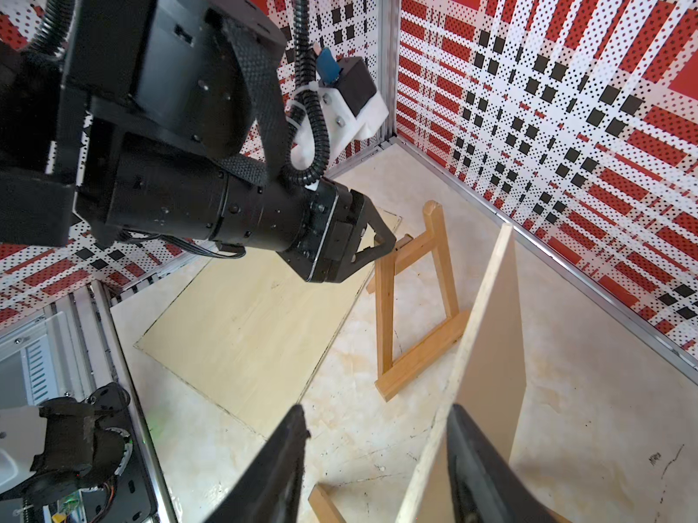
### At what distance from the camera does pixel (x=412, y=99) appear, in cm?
69.7cm

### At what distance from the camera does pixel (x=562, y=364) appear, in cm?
45.9cm

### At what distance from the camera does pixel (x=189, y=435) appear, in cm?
46.1cm

